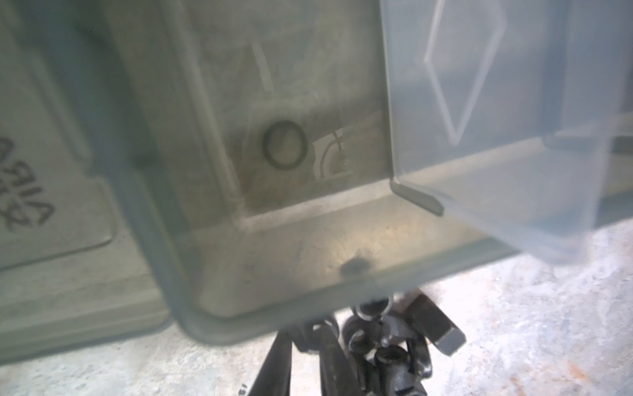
<question>Where along the depth axis is the spot at pixel [316, 204], counting from the camera? In inches, please. Digits only.</question>
<answer>3.4</answer>
<question>Which is farther away in this picture, the spot at pixel [334, 89] or the spot at pixel [502, 379]?</question>
<answer>spot at pixel [502, 379]</answer>
<question>Looking at this photo, is the spot at pixel [255, 304] or the spot at pixel [393, 325] farther from where the picture was taken?</question>
<answer>spot at pixel [393, 325]</answer>
<question>Report the depth value at the spot at pixel [341, 189]. In inches, please. Digits only.</question>
<answer>3.4</answer>
<question>Tell me the distance from the camera to the spot at pixel [496, 67]. In inches, please. Digits only.</question>
<answer>3.1</answer>
<question>Measure the spot at pixel [334, 89] to the spot at pixel [496, 67], straight line. In inches, please. Digits only.</question>
<answer>2.4</answer>
<question>Could you tell me how far apart the spot at pixel [341, 189] and the spot at pixel [316, 204] really are? In inches, please. Digits only.</question>
<answer>0.4</answer>
